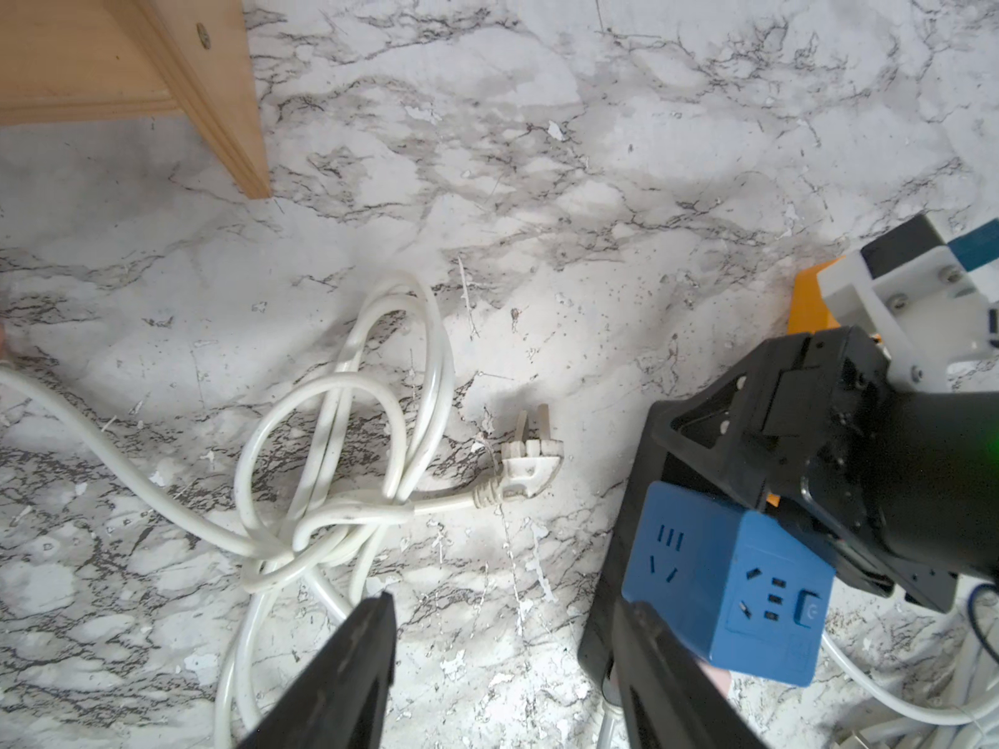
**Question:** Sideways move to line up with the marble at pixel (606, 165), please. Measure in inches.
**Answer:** 2.8 right

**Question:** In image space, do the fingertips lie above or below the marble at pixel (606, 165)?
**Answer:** below

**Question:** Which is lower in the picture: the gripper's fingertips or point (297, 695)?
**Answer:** point (297, 695)

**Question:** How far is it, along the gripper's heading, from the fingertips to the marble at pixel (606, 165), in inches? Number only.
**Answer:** 9.8

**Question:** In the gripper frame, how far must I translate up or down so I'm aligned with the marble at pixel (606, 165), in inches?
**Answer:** 3.2 up

